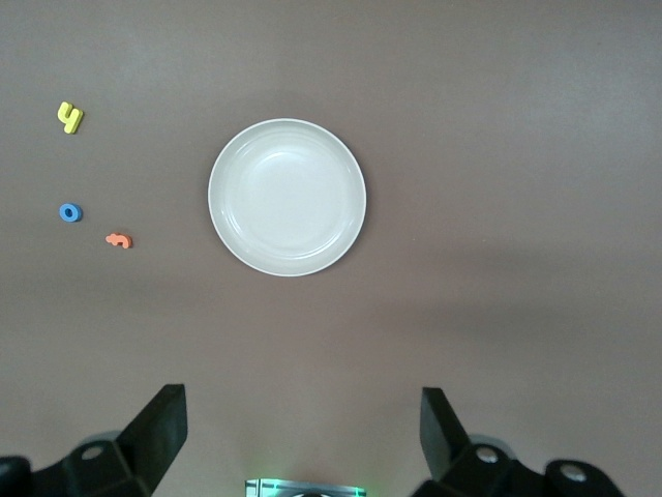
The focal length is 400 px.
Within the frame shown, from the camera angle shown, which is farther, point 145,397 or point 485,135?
point 145,397

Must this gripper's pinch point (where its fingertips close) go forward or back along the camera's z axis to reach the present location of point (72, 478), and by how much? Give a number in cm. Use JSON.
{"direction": "back", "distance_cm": 6.7}

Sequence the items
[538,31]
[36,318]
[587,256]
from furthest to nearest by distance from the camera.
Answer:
[36,318] > [587,256] > [538,31]

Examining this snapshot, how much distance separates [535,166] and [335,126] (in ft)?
0.848

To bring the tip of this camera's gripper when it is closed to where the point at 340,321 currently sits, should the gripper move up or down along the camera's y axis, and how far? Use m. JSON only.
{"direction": "down", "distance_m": 0.041}

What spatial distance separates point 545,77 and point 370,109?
0.213 metres

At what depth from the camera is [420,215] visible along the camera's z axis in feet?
1.728

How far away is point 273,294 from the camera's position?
56.1 cm

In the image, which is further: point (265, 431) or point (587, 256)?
point (265, 431)

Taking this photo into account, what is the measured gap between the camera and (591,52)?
18.54 inches

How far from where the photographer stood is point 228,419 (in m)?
0.617

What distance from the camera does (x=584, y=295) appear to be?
1.798ft

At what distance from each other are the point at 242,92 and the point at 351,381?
0.426 m

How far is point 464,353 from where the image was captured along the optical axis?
57.6cm

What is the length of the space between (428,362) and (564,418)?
22.9cm

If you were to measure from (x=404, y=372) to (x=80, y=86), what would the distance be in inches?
22.77

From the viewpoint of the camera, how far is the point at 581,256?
1.753 feet

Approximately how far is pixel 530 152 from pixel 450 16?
0.191 metres

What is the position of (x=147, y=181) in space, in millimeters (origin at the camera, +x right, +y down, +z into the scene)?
(-246, -90, 526)

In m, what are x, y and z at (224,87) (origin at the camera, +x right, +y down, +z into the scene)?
(-0.135, -0.201, 0.493)

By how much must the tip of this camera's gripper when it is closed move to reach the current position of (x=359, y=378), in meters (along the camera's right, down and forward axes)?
(0.049, 0.130, 0.427)

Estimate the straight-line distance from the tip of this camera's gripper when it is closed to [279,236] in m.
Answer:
0.382

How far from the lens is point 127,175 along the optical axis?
0.525 m

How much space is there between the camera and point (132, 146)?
0.515m

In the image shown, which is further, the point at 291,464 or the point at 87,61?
the point at 291,464

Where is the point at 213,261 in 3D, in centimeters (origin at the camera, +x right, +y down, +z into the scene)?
(-16.6, 1.6, 55.2)

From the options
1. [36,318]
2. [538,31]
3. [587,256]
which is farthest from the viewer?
[36,318]
